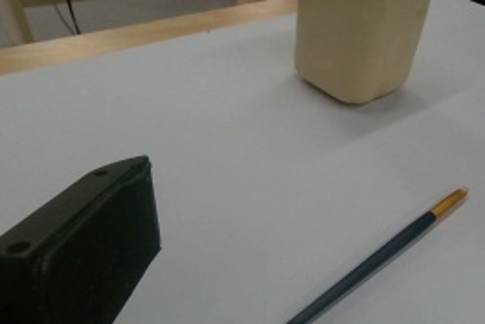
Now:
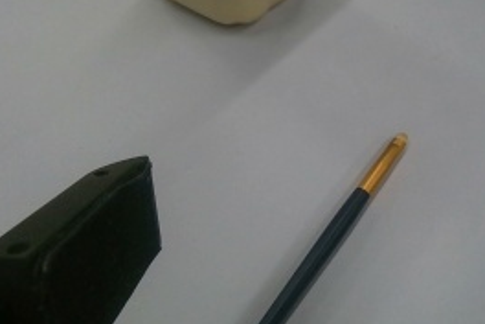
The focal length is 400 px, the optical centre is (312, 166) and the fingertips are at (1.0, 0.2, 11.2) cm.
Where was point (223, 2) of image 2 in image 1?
[345, 84]
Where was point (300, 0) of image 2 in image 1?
[396, 98]
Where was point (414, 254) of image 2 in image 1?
[464, 266]
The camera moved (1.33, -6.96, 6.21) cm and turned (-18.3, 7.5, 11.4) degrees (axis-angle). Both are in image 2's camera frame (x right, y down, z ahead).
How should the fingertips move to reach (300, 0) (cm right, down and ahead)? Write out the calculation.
Same point in image 1: (396, 98)
Lens distortion: small
Without the rotation = (396, 98) rotated by (18.3, -7.5, -11.4) degrees = (319, -55)
Shift in y = -55 - 0 = -55 px
Pixels from centre = -55 - 166 = -221 px
Depth = (focal length * move down - pixels from centre * move ahead) / shift = (400 * (-6.96) - (-221) * 6.21) / (-55) = (-2784 - (-1372.41)) / (-55) = -1411.59 / (-55) = 25.7 cm
Right of the camera = (x - centre x) * depth / focal length = (300 - 312) * 25.7 / 400 = -0.8 cm
Down from the camera = (y - centre y) * depth / focal length = (0 - 166) * 25.7 / 400 = -10.7 cm
Offset = (right, down, depth) - fingertips = (-0.8, -10.7, 25.7) - (1.0, 0.2, 11.2) = (-1.8, -10.9, 14.5) cm
Is that point where the fingertips would close? no
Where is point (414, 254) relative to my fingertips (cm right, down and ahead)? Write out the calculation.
Same point in image 1: (464, 266)
Lens distortion: small
Without the rotation = (464, 266) rotated by (18.3, -7.5, -11.4) degrees = (408, 110)
Shift in y = 110 - 254 = -144 px
Pixels from centre = 110 - 166 = -56 px
Depth = (focal length * move down - pixels from centre * move ahead) / shift = (400 * (-6.96) - (-56) * 6.21) / (-144) = (-2784 - (-347.76)) / (-144) = -2436.24 / (-144) = 16.9 cm
Right of the camera = (x - centre x) * depth / focal length = (414 - 312) * 16.9 / 400 = 4.3 cm
Down from the camera = (y - centre y) * depth / focal length = (254 - 166) * 16.9 / 400 = 3.7 cm
Offset = (right, down, depth) - fingertips = (4.3, 3.7, 16.9) - (1.0, 0.2, 11.2) = (3.3, 3.5, 5.7) cm
Is that point where the fingertips would close? no
